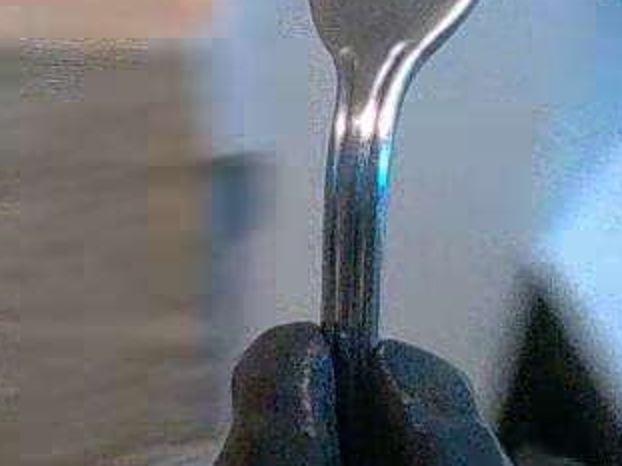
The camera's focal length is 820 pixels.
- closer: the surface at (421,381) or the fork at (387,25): The surface at (421,381)
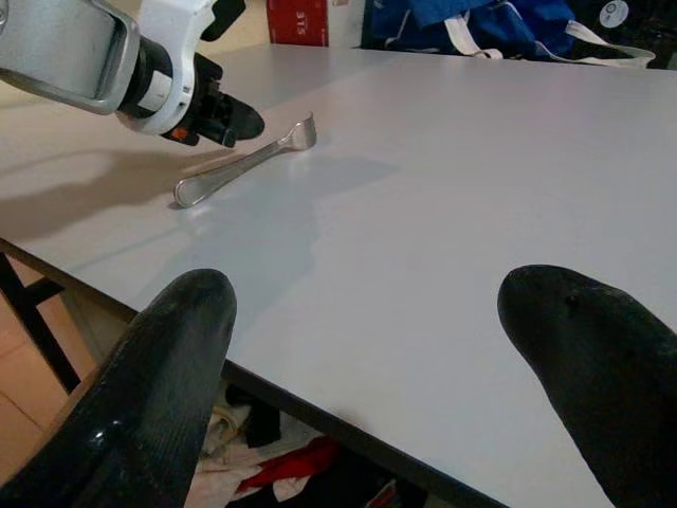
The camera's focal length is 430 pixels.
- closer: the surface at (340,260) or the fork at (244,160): The surface at (340,260)
